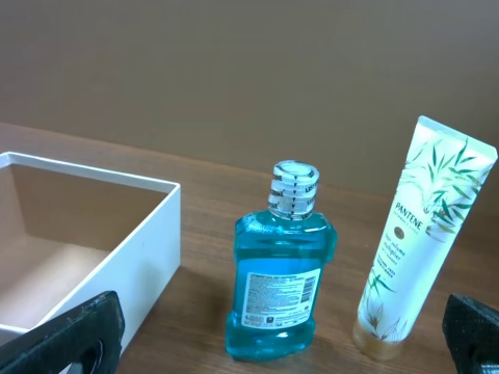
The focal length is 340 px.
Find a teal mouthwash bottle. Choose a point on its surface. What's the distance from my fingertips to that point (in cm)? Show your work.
Where the fingertips would meet: at (291, 309), depth ≈ 9.5 cm
Teal mouthwash bottle: at (285, 234), depth ≈ 23.2 cm
Forward = object depth - fingertip depth = 23.2 - 9.5 = 13.7 cm
Right of the fingertips ≈ -0.4 cm
Down from the fingertips ≈ -0.2 cm
Distance = sqrt(forward^2 + right^2 + down^2) = sqrt(13.7^2 + (-0.4)^2 + (-0.2)^2) = 13.7 cm
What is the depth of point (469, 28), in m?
0.493
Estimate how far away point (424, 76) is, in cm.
52.9
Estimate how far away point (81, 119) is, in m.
0.646
